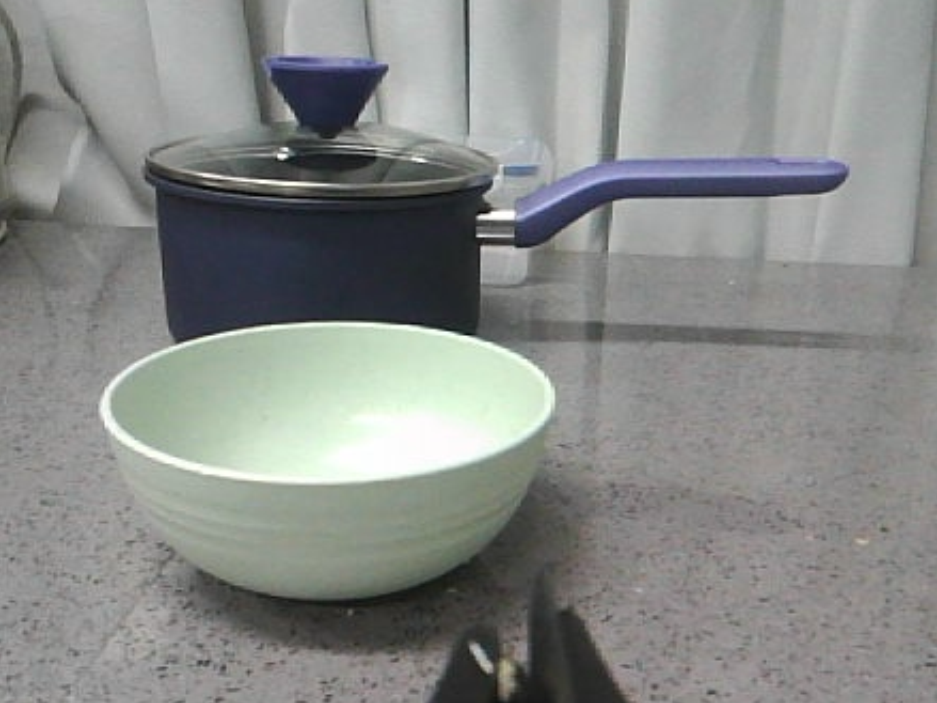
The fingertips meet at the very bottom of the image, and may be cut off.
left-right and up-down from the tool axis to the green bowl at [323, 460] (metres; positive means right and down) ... [-0.07, 0.07]
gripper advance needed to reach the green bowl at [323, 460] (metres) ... 0.24
